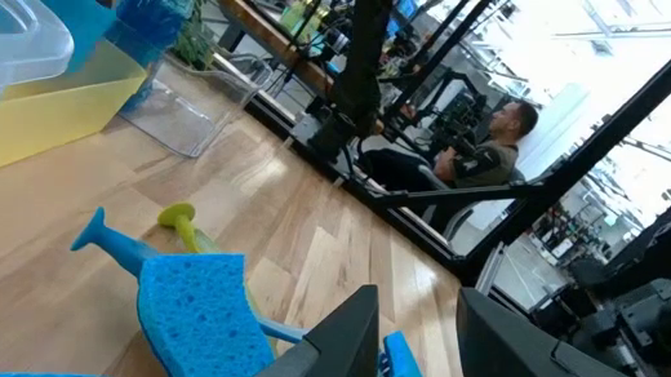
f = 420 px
Lining up the fingers on the blue sponge at 199,324 means moving them 12.2 centimetres to the left and 7.8 centimetres down.
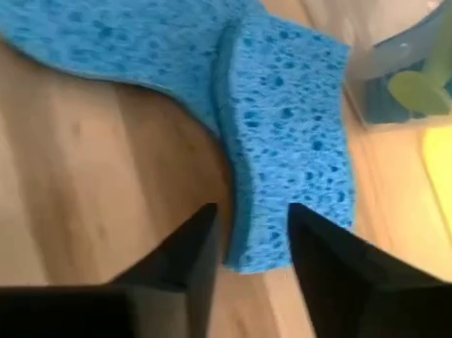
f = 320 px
Lining up the fingers on the blue sponge at 281,61 means moving them 1.3 centimetres to the right and 4.6 centimetres up.
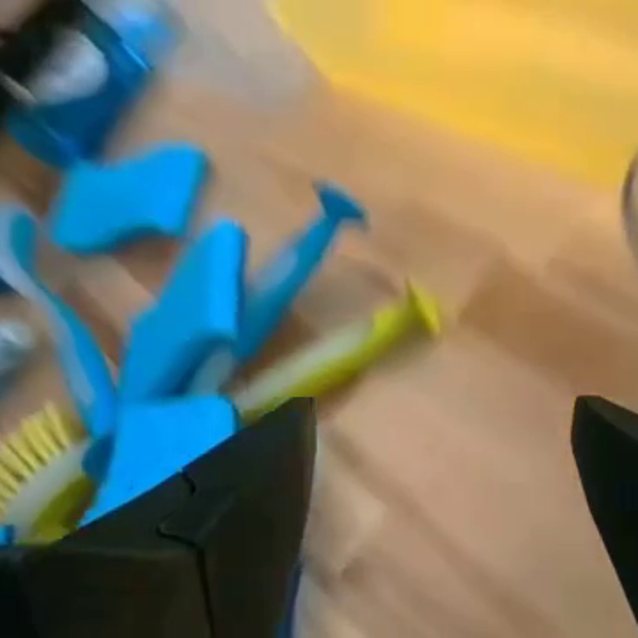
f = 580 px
Lining up the fingers on the yellow bin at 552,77 means moving them 7.2 centimetres to the right and 6.9 centimetres up.
